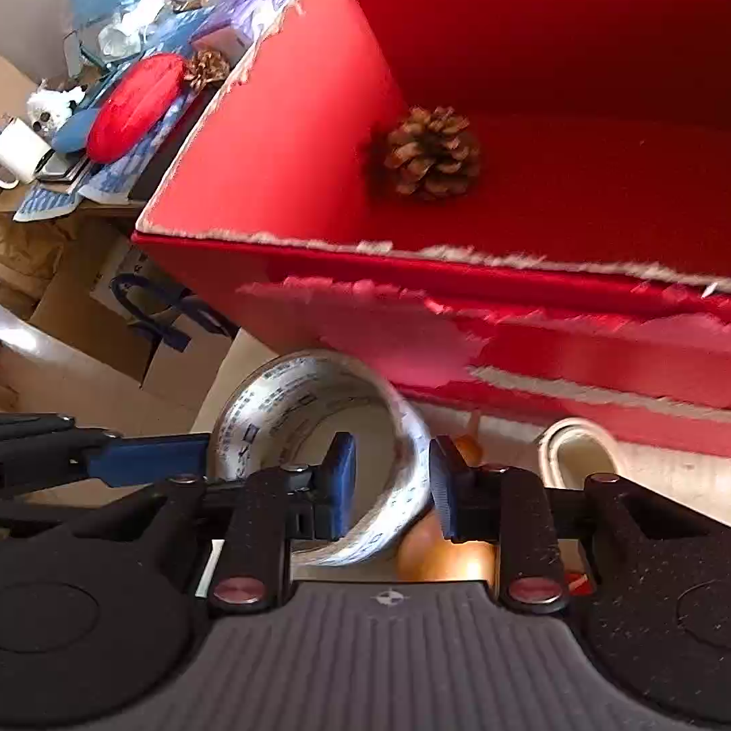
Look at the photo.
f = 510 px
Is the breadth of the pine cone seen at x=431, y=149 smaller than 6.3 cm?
yes

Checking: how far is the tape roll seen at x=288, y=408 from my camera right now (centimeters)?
19.8 cm

